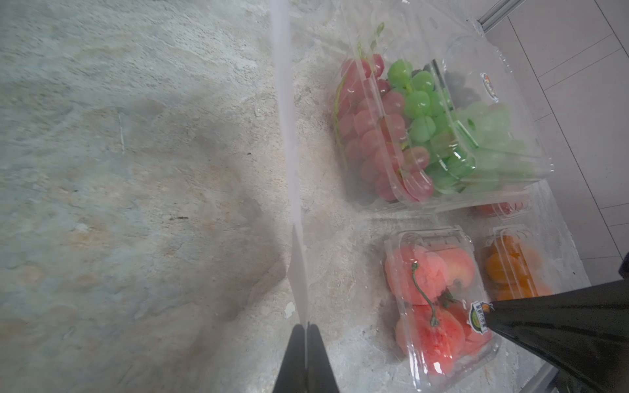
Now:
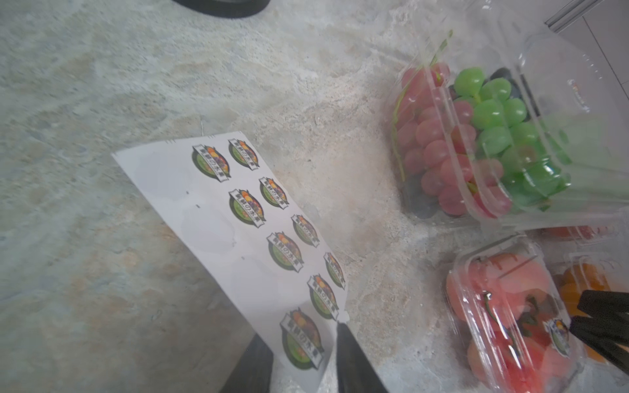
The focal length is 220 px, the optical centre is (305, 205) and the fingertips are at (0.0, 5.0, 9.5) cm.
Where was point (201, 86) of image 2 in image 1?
[117, 75]
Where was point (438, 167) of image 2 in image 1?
[373, 156]
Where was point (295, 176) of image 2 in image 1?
[233, 171]
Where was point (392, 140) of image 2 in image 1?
[335, 131]
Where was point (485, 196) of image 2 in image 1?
[410, 181]
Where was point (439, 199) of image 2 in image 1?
[375, 187]
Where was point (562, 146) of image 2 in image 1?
[469, 132]
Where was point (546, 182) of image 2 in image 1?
[457, 166]
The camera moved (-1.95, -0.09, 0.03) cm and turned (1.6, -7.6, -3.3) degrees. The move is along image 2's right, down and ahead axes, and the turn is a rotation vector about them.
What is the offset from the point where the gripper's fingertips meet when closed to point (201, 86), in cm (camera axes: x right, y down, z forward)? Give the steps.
Same point in image 1: (117, 75)
Lens distortion: small
With the camera's turn undone = (117, 75) rotated by (-1.6, 7.6, 3.3) degrees = (171, 86)
Shift in x = 171 - 201 = -30 px
Pixels from centre = 171 - 305 = -134 px
Depth = (focal length · move right - pixels from centre · move ahead) / shift = (220 · (-1.95) - (-134) · 0.03) / (-30) = (-429 - (-4.02)) / (-30) = -424.98 / (-30) = 14.2 cm
Right of the camera ≈ -6.7 cm
Down from the camera ≈ -7.2 cm
From the fingertips = (right, down, depth) - fingertips = (-6.7, -7.2, 14.2) - (0.0, 5.0, 9.5) = (-6.7, -12.2, 4.7) cm
Between the fingers? no
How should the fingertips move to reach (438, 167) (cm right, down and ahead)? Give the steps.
Same point in image 1: (373, 156)
Lens distortion: small
With the camera's turn undone = (373, 156) rotated by (-1.6, 7.6, 3.3) degrees = (409, 165)
Shift in x = 409 - 438 = -29 px
Pixels from centre = 409 - 305 = 104 px
Depth = (focal length · move right - pixels from centre · move ahead) / shift = (220 · (-1.95) - 104 · 0.03) / (-29) = (-429 - 3.12) / (-29) = -432.12 / (-29) = 14.9 cm
Right of the camera = (x - centre x) · depth / focal length = (438 - 305) · 14.9 / 220 = 9.0 cm
Down from the camera = (y - centre y) · depth / focal length = (167 - 205) · 14.9 / 220 = -2.6 cm
From the fingertips = (right, down, depth) - fingertips = (9.0, -2.6, 14.9) - (0.0, 5.0, 9.5) = (9.0, -7.6, 5.4) cm
Between the fingers? no
